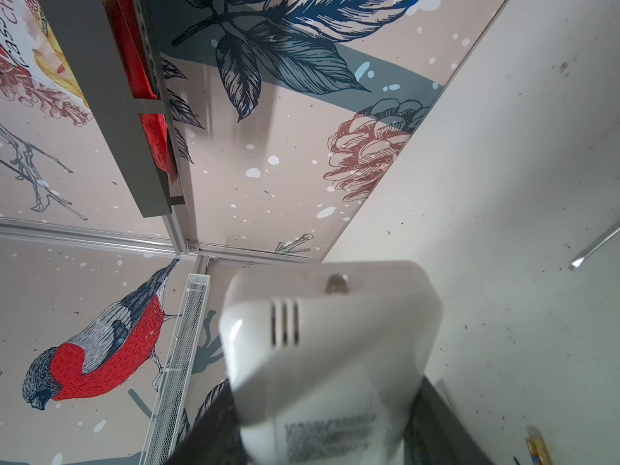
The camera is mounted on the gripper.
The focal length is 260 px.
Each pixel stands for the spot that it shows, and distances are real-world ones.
<question>Estimate the distance that separates pixel column 593, row 271 and pixel column 191, row 99.</question>
<answer>52.3 centimetres</answer>
<question>which is deeper the bare metal contact seen at column 337, row 284 or pixel column 612, row 309</question>
<answer>Pixel column 612, row 309</answer>
<question>Which is further off, pixel column 593, row 271 or pixel column 397, row 195?</question>
<answer>Pixel column 397, row 195</answer>
<question>In this picture, how far from the camera is pixel column 145, row 128?</question>
<answer>27.6 centimetres</answer>
<question>What's the distance to pixel column 443, row 168 from the camera position?</question>
<answer>32.2 centimetres</answer>
